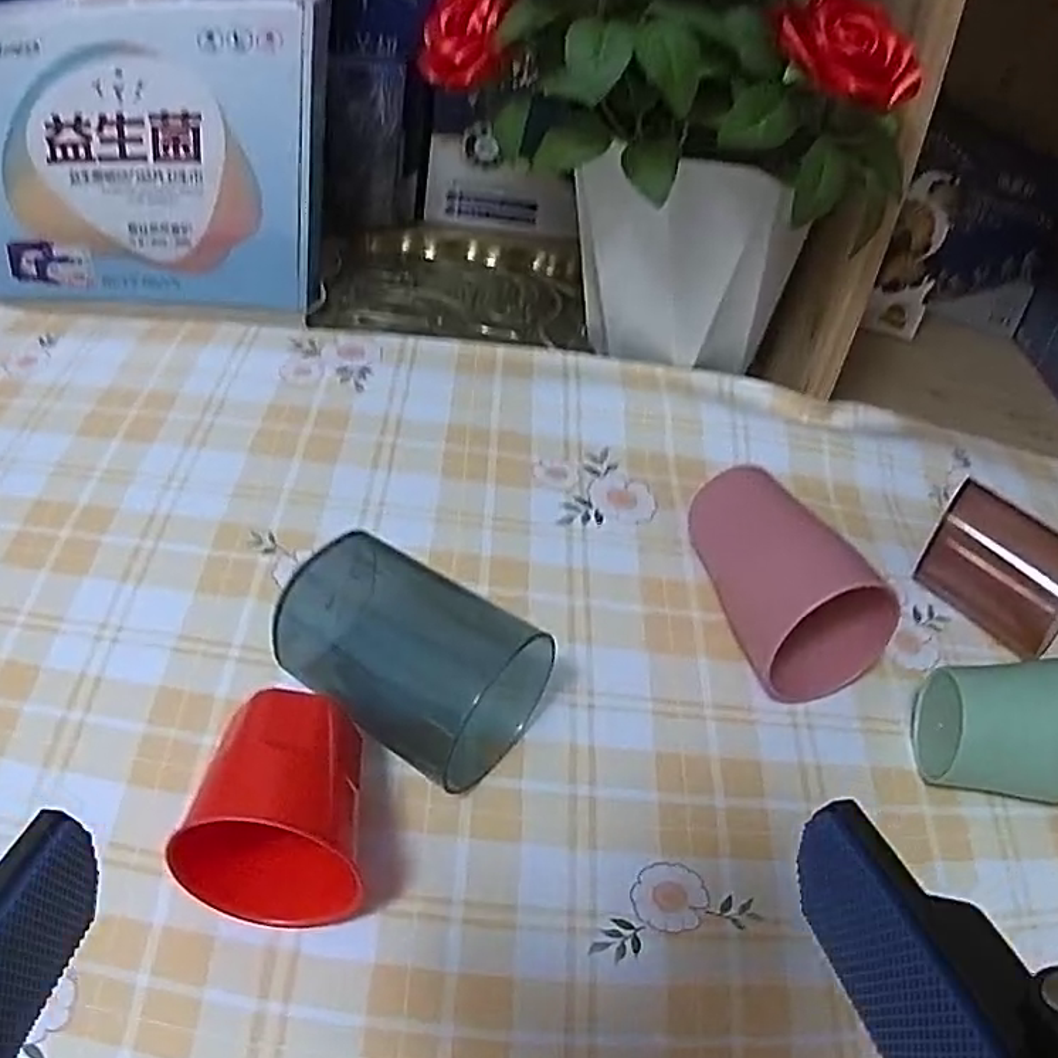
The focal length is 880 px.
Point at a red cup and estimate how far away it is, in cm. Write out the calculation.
Location: (254, 857)
Opposite edges: (188, 808), (357, 807)
Size in pixels = √((357 - 188)² + (808 - 807)²) = 169 px
Actual size ≈ 5.5 cm
Distance from the camera = focal length · actual size / size in pixels = 880 · 5.5 / 169 = 28.6 cm
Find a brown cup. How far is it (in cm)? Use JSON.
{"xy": [1003, 569], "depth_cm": 40.2}
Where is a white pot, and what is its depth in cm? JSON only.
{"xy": [680, 281], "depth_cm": 51.7}
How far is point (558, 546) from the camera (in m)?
0.445
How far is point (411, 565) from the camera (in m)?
0.340
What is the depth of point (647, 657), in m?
0.399
